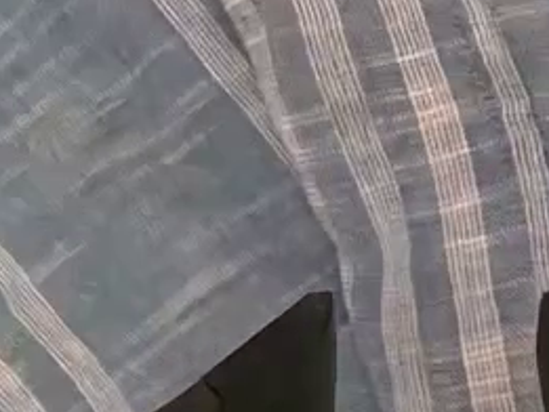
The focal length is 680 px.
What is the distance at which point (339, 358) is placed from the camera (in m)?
0.147

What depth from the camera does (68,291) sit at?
0.160m

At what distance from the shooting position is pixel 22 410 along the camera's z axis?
0.163 meters

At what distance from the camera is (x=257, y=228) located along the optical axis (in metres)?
0.150

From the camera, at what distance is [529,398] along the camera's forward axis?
0.132 m

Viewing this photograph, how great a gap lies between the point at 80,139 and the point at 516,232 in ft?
0.319

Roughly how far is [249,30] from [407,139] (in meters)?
0.041

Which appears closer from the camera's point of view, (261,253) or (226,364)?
(226,364)

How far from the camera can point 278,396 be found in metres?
0.070

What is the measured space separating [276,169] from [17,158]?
0.060 m

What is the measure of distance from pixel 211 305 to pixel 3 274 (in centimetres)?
4.9

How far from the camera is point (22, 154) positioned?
16.3 centimetres

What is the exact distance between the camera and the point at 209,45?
15.3 cm

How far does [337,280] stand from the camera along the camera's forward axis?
14.6 cm

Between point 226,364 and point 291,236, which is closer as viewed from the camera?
point 226,364

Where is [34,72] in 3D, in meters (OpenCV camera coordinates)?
(-0.053, -0.030, 0.163)

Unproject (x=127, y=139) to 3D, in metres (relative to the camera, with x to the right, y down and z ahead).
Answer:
(-0.032, -0.015, 0.157)

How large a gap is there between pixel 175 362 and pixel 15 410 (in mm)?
39

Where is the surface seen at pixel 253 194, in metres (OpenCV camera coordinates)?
(-0.004, -0.003, 0.151)
